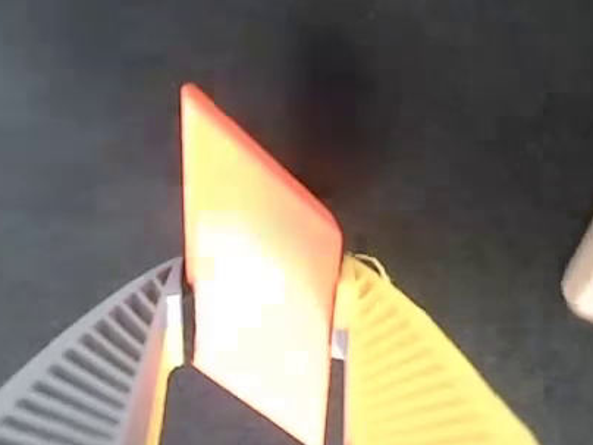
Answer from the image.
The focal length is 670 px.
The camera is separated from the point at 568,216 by 0.141 metres.
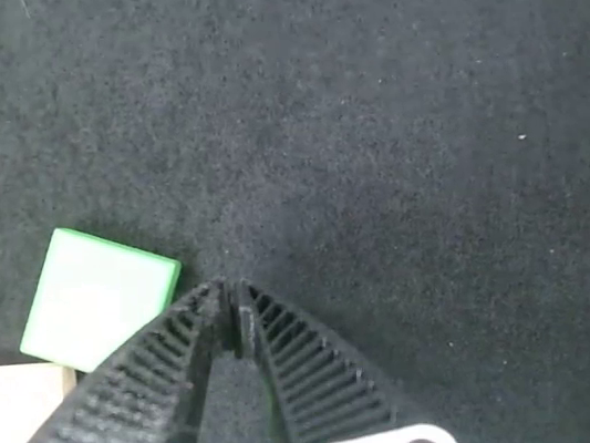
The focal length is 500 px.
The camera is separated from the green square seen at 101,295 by 0.134 metres.
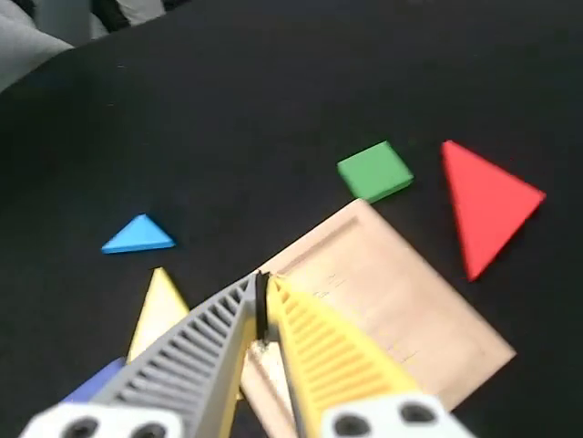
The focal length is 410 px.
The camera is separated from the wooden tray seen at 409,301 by 0.232 metres.
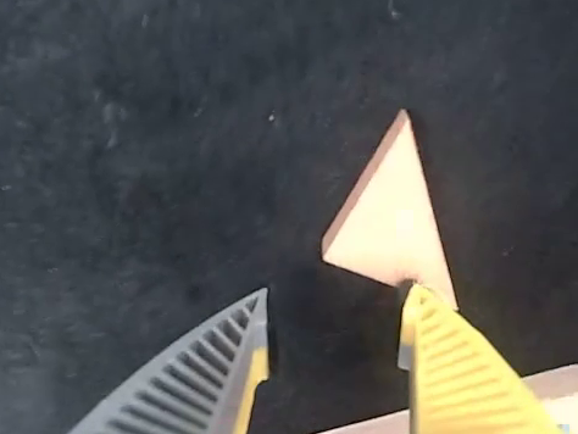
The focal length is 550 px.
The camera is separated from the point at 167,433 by 0.086 metres.
